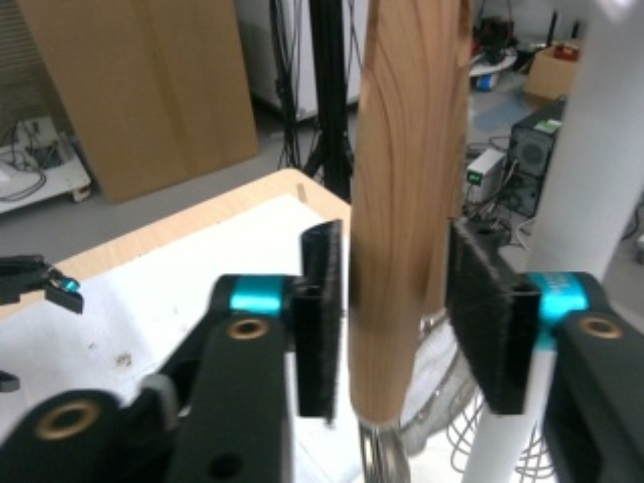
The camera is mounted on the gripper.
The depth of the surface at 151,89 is 181.7 cm.
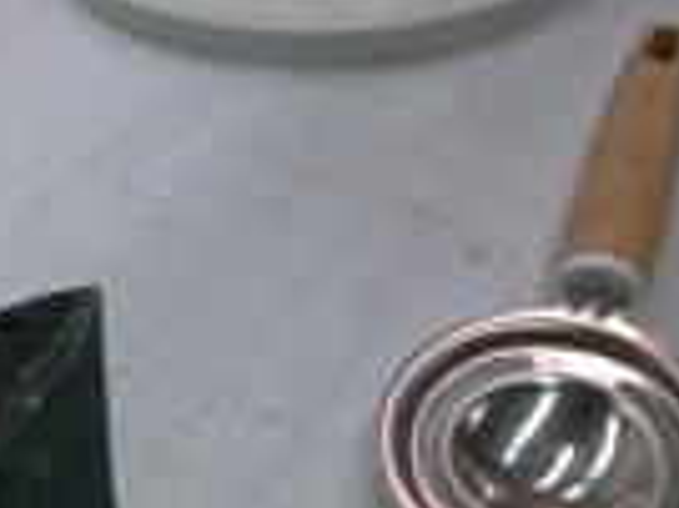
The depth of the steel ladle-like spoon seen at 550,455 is 22.4 cm.
